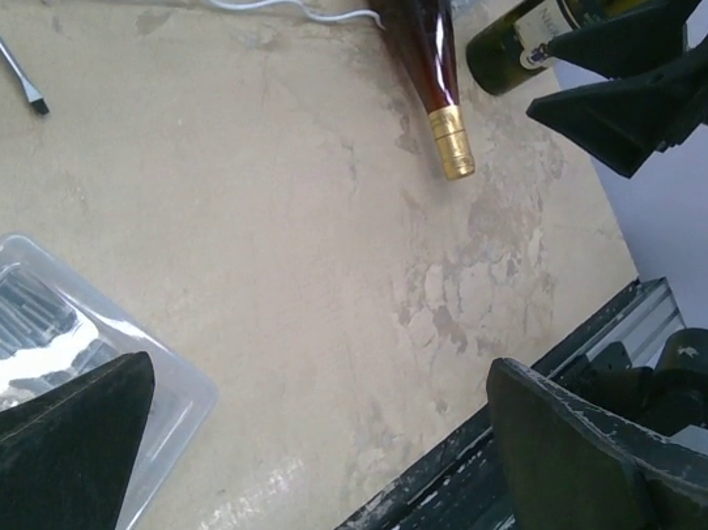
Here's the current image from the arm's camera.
The gold foil cap: how far in front of the fingers, along the direction the hand points? Reply in plain English. Answer: 0.352 m.
Lateral offset direction of the gold foil cap relative to the TCP: left or right? Reply in plain English. Answer: Pretty sure it's right.
